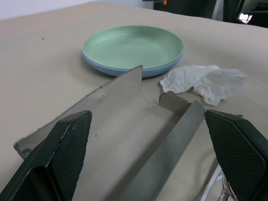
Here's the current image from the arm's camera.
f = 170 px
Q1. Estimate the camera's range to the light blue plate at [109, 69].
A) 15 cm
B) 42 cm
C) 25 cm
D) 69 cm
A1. C)

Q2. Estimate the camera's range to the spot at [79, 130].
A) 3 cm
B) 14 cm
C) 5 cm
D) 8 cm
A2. D)

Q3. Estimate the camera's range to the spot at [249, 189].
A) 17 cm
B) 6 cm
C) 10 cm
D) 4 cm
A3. B)

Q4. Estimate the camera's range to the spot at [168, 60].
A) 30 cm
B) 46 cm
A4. A)

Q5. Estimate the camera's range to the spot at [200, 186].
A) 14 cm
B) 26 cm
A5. A)

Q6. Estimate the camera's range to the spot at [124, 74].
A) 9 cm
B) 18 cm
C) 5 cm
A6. B)

